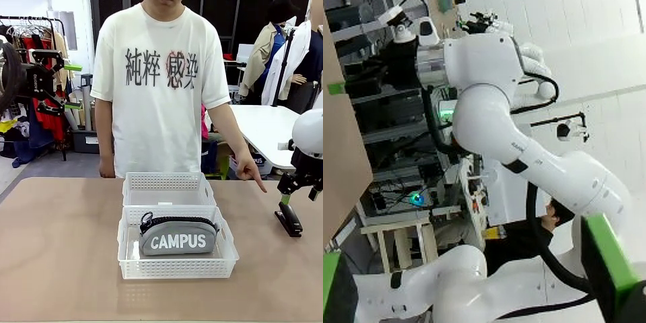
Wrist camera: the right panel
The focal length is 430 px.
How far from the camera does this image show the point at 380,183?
2939mm

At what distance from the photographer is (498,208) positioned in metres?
2.750

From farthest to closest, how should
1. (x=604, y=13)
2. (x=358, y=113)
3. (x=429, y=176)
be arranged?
(x=604, y=13)
(x=429, y=176)
(x=358, y=113)

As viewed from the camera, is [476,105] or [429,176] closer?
[476,105]

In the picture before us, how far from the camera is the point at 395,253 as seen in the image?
315.5 cm

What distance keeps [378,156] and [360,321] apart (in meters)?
2.042

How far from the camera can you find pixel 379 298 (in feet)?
3.056

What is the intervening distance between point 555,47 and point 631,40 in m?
0.759

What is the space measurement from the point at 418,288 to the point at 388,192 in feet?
7.092

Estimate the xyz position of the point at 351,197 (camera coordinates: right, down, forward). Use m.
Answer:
(-0.305, 0.087, 0.967)

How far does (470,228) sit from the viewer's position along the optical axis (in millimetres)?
2990

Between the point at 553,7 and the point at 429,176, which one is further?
the point at 553,7

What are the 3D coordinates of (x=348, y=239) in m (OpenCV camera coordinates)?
(-0.864, 0.512, 2.657)

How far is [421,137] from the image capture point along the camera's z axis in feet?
9.062

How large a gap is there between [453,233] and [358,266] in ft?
2.514

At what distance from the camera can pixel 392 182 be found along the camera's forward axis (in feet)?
9.651

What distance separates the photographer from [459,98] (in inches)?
29.10

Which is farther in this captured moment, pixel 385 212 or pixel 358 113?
pixel 385 212

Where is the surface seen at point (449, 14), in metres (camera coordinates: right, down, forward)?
(-0.217, -0.931, 2.632)

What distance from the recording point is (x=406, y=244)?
322.5cm

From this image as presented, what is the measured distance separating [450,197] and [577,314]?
132.5 centimetres

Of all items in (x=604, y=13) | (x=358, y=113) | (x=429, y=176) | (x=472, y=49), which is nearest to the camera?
(x=472, y=49)

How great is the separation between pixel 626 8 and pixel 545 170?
363.3 cm
